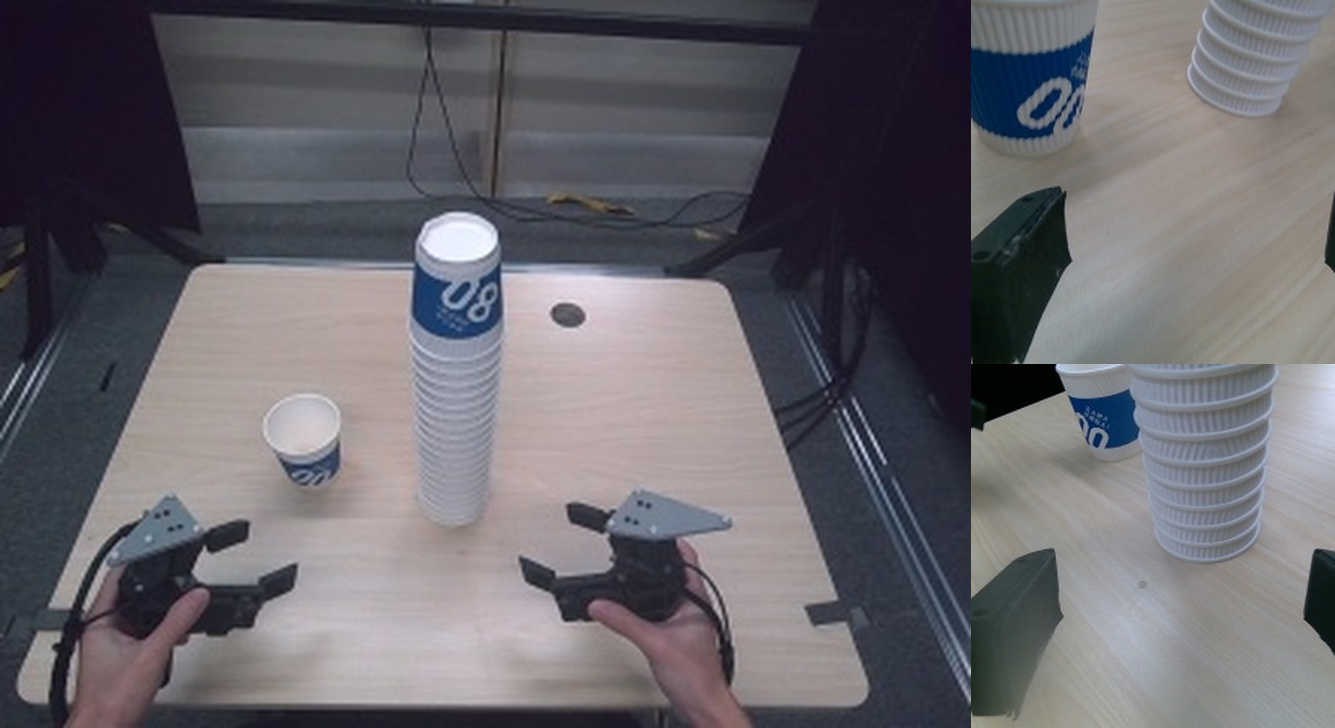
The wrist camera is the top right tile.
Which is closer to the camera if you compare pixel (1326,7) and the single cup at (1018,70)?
the single cup at (1018,70)
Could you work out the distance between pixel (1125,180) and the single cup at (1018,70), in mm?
80 mm
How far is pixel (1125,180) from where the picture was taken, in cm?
20.0 cm
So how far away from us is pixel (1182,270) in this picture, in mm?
169 mm
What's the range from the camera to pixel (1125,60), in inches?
11.0 in
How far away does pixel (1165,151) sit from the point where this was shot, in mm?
221 mm
